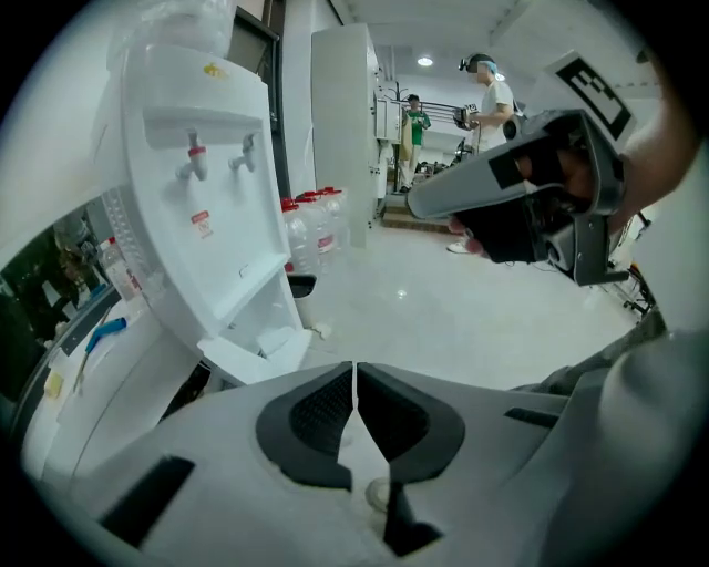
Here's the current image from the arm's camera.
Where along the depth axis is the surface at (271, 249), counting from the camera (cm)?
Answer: The surface at (271, 249) sits about 40.7 centimeters away.
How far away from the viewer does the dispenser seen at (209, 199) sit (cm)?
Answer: 21.5 centimeters or so.
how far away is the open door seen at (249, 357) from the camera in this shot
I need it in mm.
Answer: Close to 210 millimeters.
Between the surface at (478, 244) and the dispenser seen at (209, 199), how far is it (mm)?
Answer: About 376 millimeters, straight-line.
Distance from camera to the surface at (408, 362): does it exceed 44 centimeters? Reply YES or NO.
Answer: YES
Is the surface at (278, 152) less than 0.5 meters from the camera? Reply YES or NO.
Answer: NO
